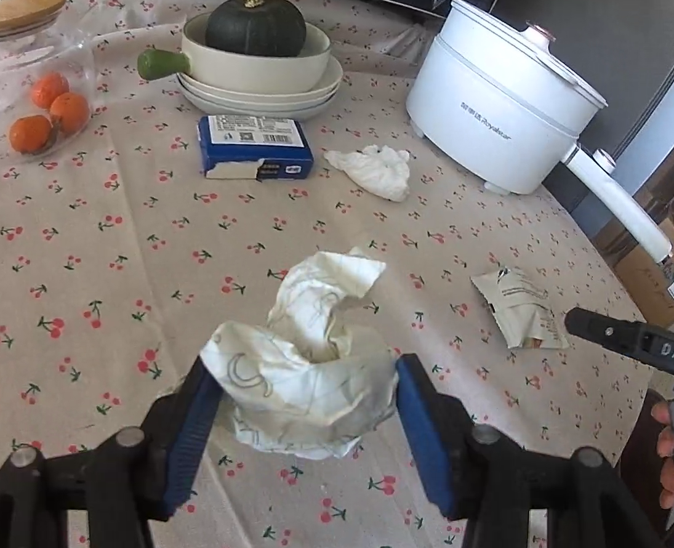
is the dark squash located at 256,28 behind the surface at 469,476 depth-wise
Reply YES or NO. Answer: YES
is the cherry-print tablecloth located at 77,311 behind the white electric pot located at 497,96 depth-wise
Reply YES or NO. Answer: NO
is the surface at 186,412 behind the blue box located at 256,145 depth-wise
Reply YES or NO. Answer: NO
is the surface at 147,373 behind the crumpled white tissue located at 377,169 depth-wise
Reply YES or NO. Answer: NO
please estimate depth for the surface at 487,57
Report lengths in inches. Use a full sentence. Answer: The range from the camera to the surface at 487,57 is 13.0 inches.
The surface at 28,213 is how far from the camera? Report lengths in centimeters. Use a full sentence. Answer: The camera sees the surface at 28,213 at a depth of 20.4 centimeters.
